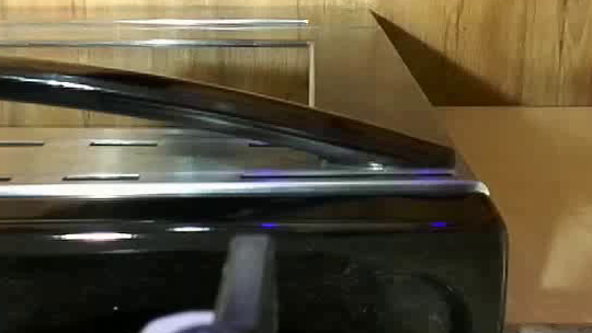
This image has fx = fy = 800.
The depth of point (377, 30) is 43.0 inches.
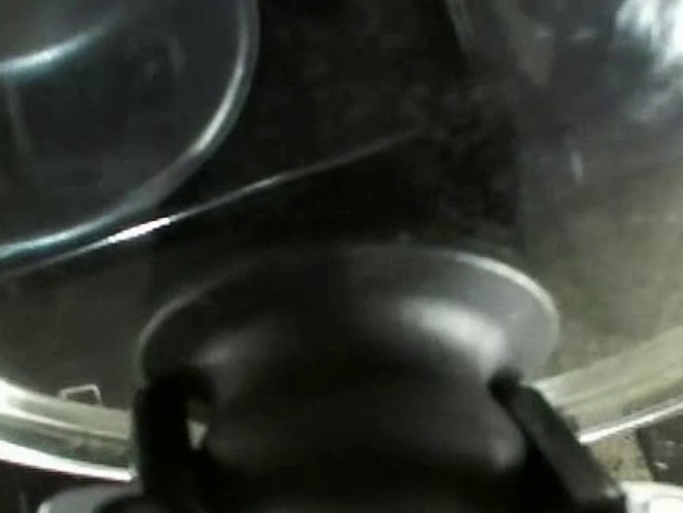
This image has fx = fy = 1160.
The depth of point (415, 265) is 6.0 inches.
